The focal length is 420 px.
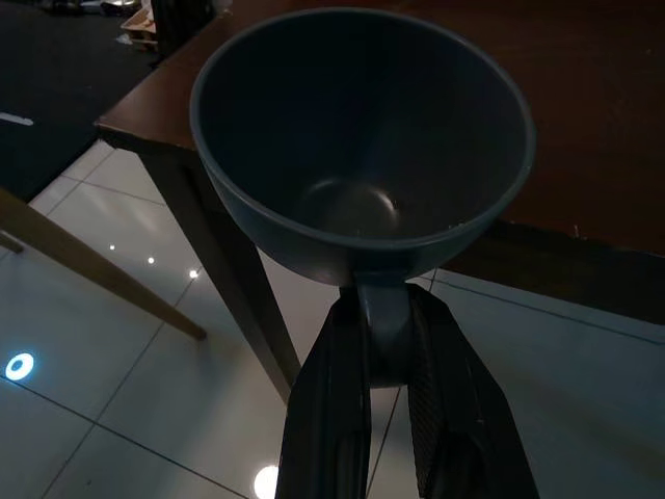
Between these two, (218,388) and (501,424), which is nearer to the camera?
(501,424)

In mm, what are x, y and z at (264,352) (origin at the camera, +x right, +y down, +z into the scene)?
(-83, 136, 532)

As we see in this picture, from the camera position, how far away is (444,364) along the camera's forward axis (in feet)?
0.25

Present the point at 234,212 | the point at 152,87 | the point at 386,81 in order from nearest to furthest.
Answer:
1. the point at 234,212
2. the point at 386,81
3. the point at 152,87

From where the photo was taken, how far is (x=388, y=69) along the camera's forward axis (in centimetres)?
14.6

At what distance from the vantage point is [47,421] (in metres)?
0.87

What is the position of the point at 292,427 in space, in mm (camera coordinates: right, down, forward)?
(-7, 32, 73)

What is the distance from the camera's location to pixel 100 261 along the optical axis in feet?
2.24

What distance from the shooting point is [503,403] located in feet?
0.24

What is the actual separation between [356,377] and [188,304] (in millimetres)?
1000

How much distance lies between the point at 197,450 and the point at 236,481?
100 millimetres

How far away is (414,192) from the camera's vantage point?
0.17m

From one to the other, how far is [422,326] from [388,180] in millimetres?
101

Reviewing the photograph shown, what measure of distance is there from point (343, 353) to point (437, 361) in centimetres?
1.8

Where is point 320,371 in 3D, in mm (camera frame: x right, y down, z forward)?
(-2, 22, 73)

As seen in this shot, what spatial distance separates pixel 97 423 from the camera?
0.86m

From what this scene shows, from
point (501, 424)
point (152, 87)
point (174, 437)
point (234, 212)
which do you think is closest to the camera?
point (501, 424)

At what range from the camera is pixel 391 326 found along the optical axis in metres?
0.09

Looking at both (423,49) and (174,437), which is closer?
(423,49)

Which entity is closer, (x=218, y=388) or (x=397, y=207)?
(x=397, y=207)

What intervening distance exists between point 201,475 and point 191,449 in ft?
0.17

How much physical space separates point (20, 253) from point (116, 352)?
0.48 m

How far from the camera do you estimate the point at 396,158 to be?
17.1cm
